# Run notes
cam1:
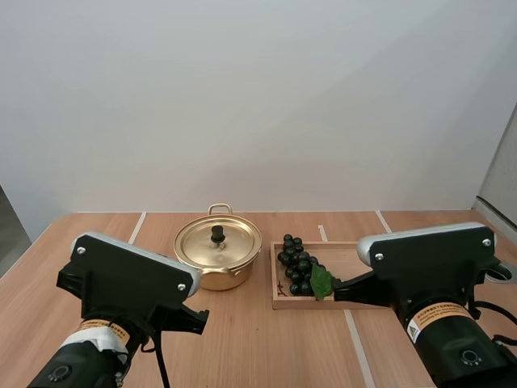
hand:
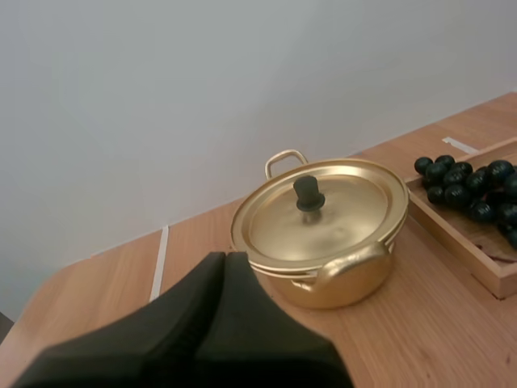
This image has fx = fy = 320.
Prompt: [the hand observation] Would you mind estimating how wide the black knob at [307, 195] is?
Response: 2.1 cm

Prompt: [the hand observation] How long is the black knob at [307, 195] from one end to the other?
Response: 3.4 cm

